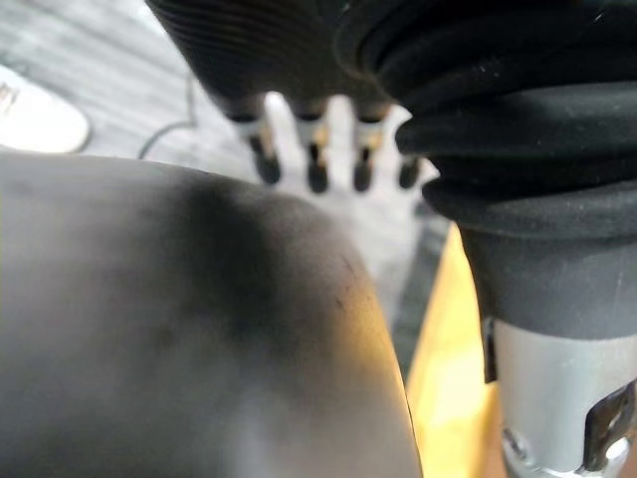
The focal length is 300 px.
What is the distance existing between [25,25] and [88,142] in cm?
18.6

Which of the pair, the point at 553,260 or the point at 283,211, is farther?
the point at 283,211

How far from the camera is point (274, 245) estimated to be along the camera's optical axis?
0.088 meters

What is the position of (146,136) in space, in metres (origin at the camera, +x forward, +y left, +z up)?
(0.512, 0.309, 0.189)

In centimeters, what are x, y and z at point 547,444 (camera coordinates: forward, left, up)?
(6.6, -4.8, -4.3)

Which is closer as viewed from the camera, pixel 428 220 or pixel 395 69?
pixel 395 69

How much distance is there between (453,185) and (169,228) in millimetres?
70

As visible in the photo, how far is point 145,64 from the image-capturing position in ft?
1.657

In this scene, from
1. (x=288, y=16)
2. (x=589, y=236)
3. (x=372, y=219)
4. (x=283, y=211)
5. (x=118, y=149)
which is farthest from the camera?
(x=372, y=219)

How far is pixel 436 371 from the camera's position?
0.539 meters

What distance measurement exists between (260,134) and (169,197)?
90 millimetres

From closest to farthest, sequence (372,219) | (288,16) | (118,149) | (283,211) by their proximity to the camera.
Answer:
(288,16), (283,211), (118,149), (372,219)

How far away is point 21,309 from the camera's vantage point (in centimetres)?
7.2

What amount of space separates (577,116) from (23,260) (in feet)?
0.412

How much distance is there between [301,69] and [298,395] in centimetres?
9.9

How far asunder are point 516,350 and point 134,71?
25.47 inches

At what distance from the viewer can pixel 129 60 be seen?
49.6cm

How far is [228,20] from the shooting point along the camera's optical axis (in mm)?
77

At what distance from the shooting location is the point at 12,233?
8.4 cm

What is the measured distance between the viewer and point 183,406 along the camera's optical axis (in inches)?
2.80

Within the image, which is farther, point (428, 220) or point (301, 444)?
point (428, 220)

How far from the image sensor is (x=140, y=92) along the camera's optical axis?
504mm

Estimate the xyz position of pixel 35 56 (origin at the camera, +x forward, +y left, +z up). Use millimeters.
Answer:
(446, 445, 290)
